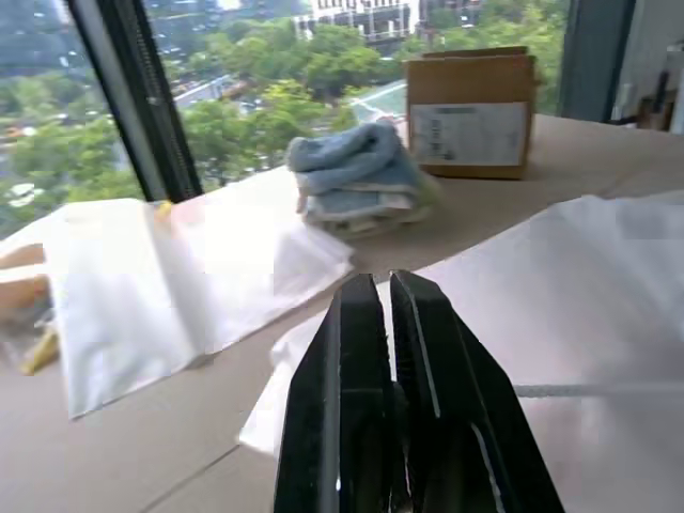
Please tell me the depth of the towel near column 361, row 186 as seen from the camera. 39.7 centimetres.
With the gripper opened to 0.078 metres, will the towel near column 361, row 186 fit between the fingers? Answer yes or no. No.
